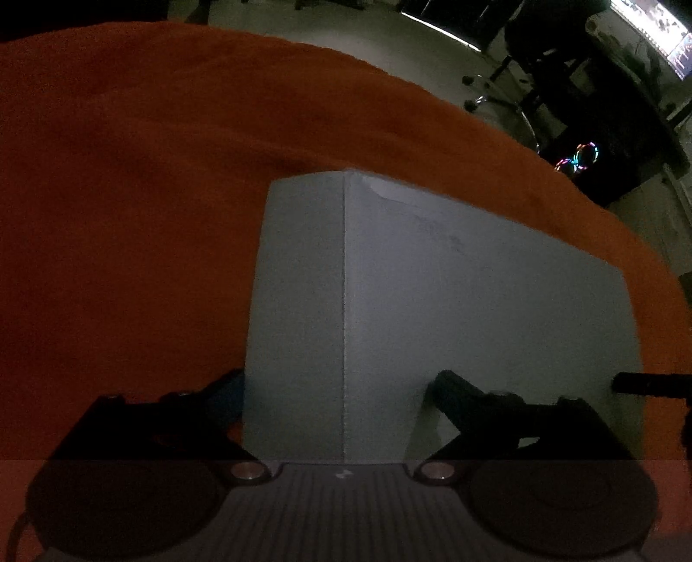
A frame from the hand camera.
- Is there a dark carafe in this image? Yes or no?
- No.
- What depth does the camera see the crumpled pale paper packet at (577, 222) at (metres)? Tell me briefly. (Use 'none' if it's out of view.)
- none
